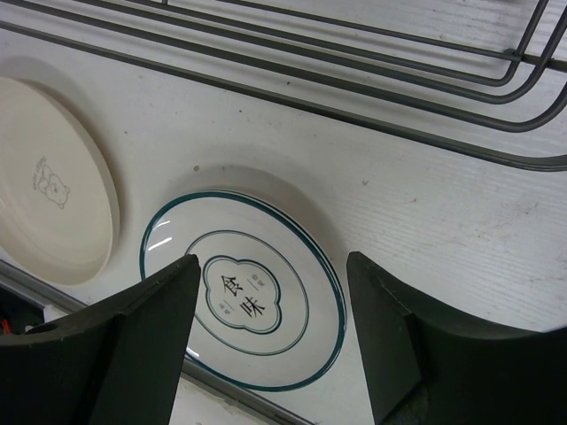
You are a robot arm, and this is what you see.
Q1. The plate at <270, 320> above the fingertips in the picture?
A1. no

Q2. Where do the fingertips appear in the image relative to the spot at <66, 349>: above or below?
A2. above

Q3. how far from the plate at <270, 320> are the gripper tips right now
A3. 151 mm

